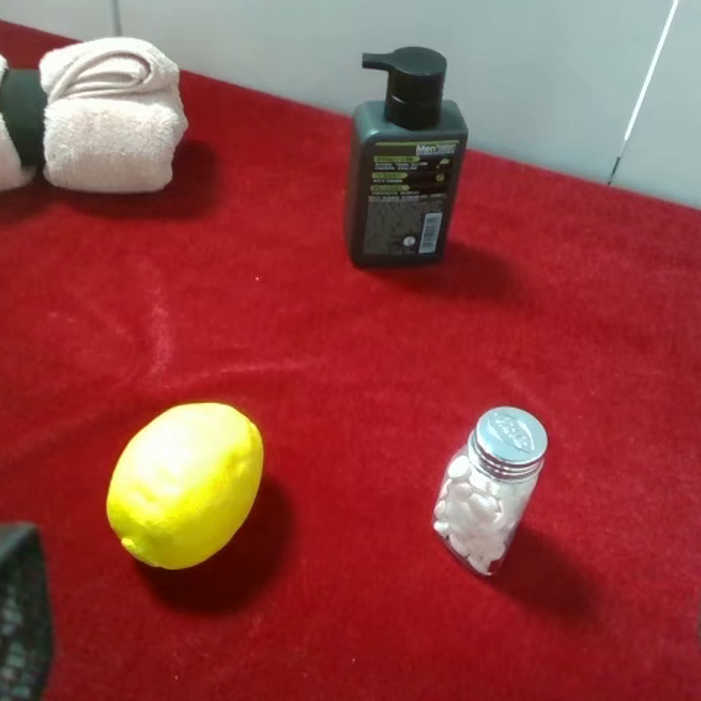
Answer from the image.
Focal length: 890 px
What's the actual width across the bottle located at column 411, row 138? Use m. 0.065 m wide.
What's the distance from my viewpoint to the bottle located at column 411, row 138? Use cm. Around 50.5 cm.
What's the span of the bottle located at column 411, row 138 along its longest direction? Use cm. Maybe 13.6 cm.
